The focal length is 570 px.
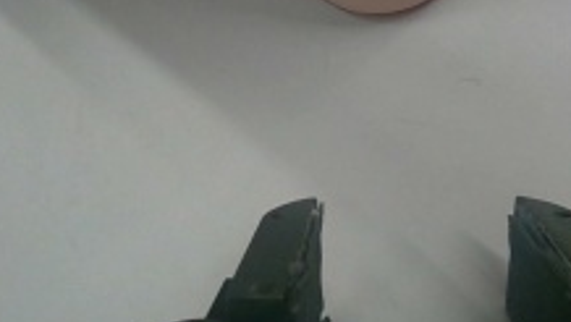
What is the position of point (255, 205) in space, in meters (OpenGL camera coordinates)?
(-0.006, -0.010, -0.132)

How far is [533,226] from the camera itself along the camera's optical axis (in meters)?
0.081

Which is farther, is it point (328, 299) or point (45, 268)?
point (45, 268)

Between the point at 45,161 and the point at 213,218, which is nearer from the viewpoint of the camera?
the point at 213,218

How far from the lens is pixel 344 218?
0.125 metres

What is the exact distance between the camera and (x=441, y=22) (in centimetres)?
15.3

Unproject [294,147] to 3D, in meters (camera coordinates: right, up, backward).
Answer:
(0.003, 0.003, -0.139)

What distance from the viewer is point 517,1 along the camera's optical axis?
151 millimetres

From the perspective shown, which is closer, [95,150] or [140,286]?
[140,286]

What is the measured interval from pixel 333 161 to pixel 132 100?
61 millimetres

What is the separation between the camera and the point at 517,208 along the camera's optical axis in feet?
0.289

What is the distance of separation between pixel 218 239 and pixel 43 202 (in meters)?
0.048

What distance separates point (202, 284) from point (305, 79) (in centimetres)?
6.0

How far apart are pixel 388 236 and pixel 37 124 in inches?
4.01

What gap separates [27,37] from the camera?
7.41 inches

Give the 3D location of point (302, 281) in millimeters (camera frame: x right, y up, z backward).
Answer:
(2, -16, -75)

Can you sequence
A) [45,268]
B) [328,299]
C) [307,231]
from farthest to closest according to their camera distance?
[45,268] > [328,299] > [307,231]

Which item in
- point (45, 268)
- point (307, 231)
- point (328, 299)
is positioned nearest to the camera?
point (307, 231)

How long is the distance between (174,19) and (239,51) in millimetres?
27

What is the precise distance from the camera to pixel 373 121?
0.138 metres

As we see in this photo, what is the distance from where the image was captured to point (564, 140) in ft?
0.402

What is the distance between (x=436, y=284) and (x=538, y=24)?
0.078m

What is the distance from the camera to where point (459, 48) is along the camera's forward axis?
146 mm
